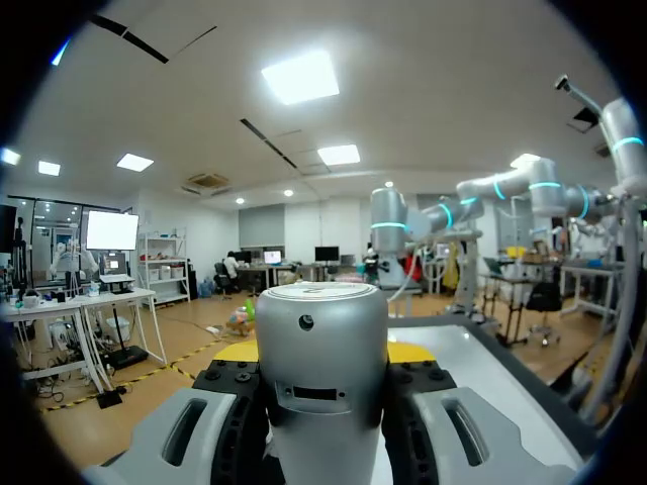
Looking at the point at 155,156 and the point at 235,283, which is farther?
the point at 235,283

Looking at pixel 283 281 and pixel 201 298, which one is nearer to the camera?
pixel 283 281

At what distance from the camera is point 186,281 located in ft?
13.529

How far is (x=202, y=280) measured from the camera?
15.503ft

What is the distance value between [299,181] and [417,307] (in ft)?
10.949

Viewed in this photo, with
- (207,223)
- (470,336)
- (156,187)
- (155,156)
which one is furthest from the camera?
(207,223)

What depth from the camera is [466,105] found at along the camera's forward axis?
1663mm

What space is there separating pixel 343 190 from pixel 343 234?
109.0cm

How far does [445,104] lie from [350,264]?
4.085 meters

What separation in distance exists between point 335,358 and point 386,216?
22.31 inches

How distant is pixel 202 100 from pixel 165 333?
2.902 m

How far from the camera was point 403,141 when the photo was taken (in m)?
2.781

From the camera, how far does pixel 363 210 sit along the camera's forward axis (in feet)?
17.141

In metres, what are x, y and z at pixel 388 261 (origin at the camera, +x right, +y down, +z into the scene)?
(0.168, 0.032, 0.584)

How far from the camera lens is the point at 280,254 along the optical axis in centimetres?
530.2

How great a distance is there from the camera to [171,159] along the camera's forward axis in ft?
8.298

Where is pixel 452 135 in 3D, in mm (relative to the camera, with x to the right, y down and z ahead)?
(1783, -1640, 2393)

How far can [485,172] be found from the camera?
343.3 centimetres

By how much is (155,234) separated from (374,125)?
4570 millimetres

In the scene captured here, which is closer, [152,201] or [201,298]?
[152,201]

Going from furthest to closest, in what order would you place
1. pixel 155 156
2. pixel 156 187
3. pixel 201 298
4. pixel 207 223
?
pixel 207 223, pixel 201 298, pixel 156 187, pixel 155 156

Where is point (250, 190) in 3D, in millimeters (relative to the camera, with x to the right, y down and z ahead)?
(-1759, -1331, 4470)

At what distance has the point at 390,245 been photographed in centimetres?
58.2
